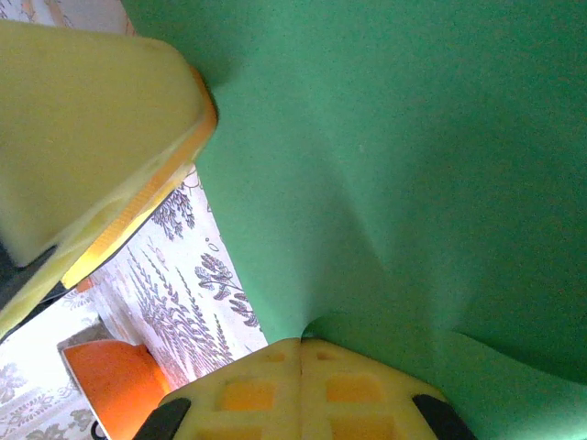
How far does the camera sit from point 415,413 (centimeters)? approximately 5.7 centimeters
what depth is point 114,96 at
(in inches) approximately 2.1 inches
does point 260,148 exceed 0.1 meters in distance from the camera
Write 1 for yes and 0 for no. 0
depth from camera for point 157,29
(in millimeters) approximately 85 millimeters
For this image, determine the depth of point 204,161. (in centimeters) approximately 9.6 centimeters
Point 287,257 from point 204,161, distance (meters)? approximately 0.035 meters
